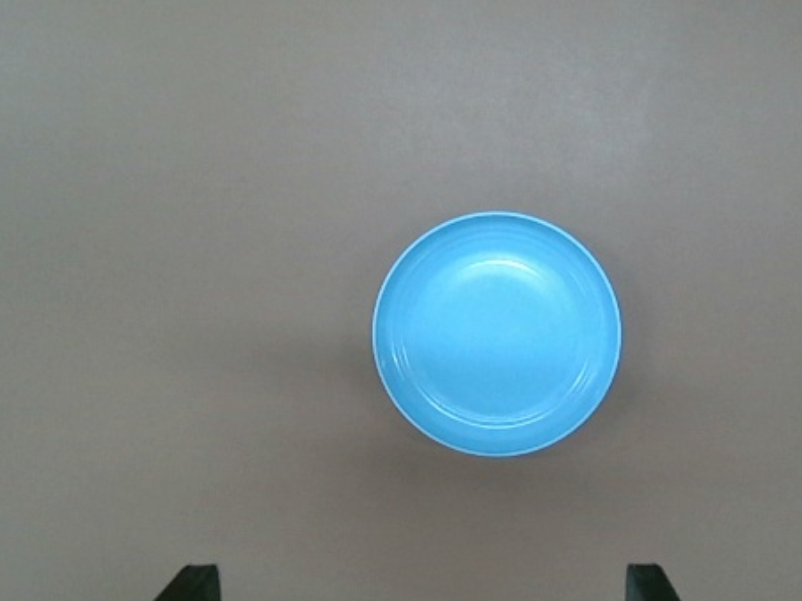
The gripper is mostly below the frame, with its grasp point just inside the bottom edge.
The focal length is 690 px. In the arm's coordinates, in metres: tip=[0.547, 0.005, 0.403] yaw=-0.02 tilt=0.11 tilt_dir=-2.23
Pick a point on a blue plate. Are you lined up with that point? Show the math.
Blue plate: at (495, 321)
Spot straight below the gripper: (487, 309)
Offset right in the image ≈ 0.006 m
Offset up in the image ≈ -0.011 m
Image right, in the arm's axes = (cos(yaw), sin(yaw)) = (cos(-0.02), sin(-0.02)) = (1.000, -0.020)
Image up, in the arm's axes = (-sin(yaw), cos(yaw)) = (0.020, 1.000)
Move = offset right · image right + offset up · image up = 0.006 · (1.000, -0.020) + (-0.011) · (0.020, 1.000) = (0.006, -0.011) m
Goal = tip + move = (0.547, 0.005) + (0.006, -0.011) = (0.553, -0.006) m
Length of the move = √(0.006² + (-0.011)²) = 0.013 m
Lined up (within 0.02 m)? 0.013 < 0.02, so yes
